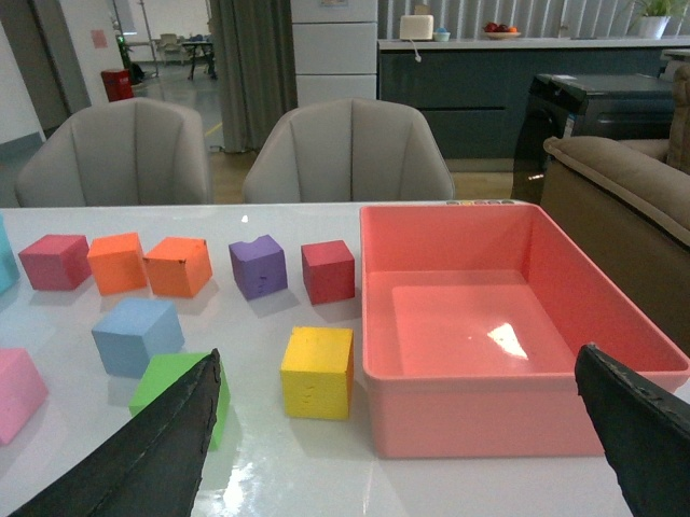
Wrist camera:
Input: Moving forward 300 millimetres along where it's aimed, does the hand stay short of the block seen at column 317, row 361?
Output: no
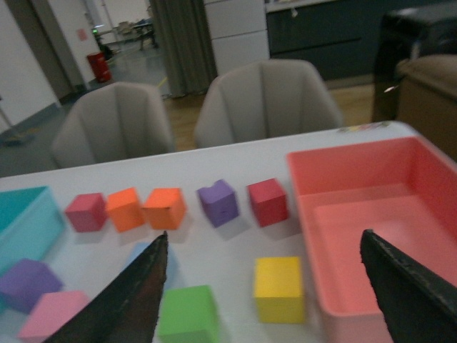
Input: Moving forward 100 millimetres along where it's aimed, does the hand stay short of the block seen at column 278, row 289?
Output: yes
